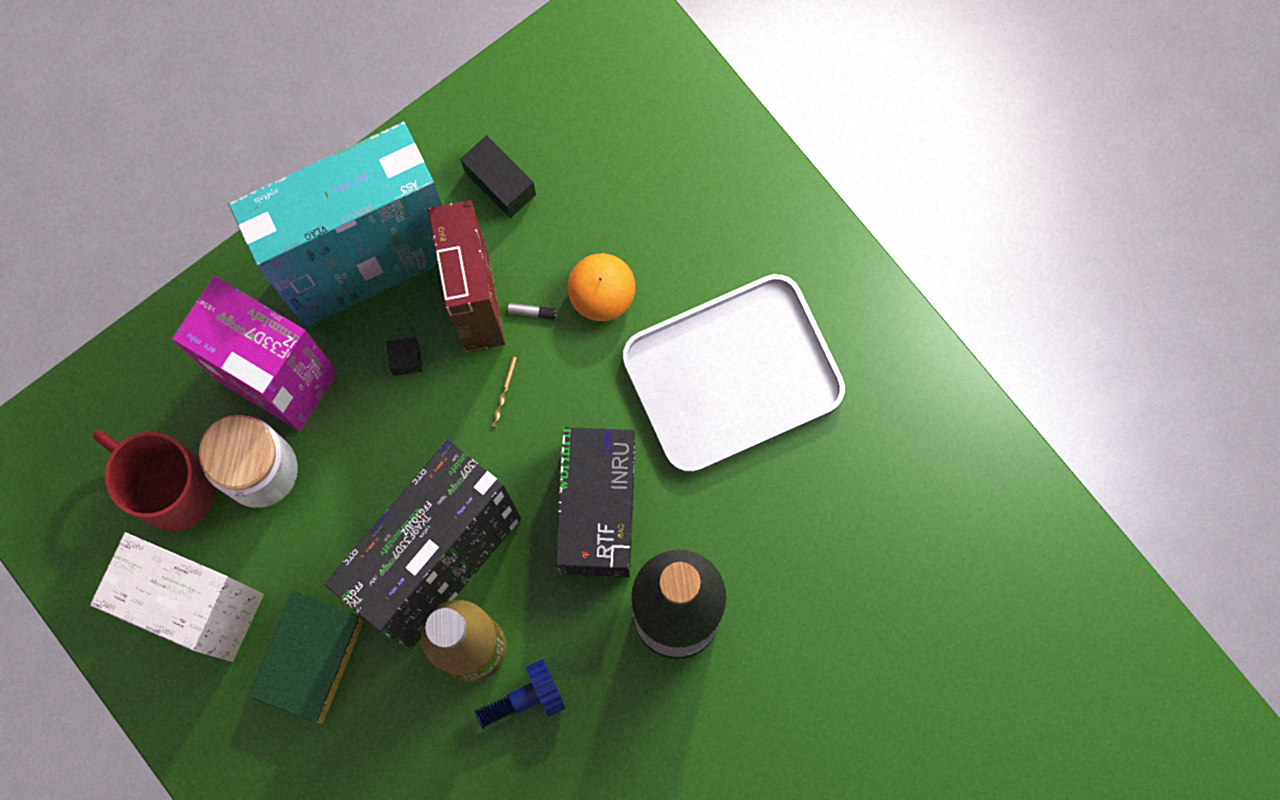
Operator: how about point x=237, y=452, is it farther than 3 m from the camera
Robot: nope
Operator: So how far is the bottle at x=463, y=641 from the tray at x=733, y=374 in meters? Roughly is fine. Reply in plain English.
Robot: The estimated distance from the tray at x=733, y=374 to the bottle at x=463, y=641 is 0.4 m.
Operator: Checking: how far is point x=897, y=573 from my camera right now in meters? Roughly is fine. Reply in plain English.
Robot: Looking through the camera, point x=897, y=573 is about 1.7 m away.
Operator: Does the box at x=426, y=545 fall at a range of less than 1 m from the camera?
Robot: nope
Operator: Based on this photo, what's the distance between point x=237, y=452 and the box at x=426, y=545 in meters? Roughly is fine. Reply in plain English.
Robot: The segment joining point x=237, y=452 and the box at x=426, y=545 has a length of 0.2 m.
Operator: Give me the range from the camera to the bottle at x=463, y=641. Give it in meters. Roughly is fine. Reply in plain English.
Robot: The bottle at x=463, y=641 has a depth from the camera of 1.5 m.
Operator: How far away does the tray at x=733, y=374 sit from the point where this was shot in meters? Roughly is fine. Reply in plain English.
Robot: The camera sees the tray at x=733, y=374 at a depth of 1.8 m.
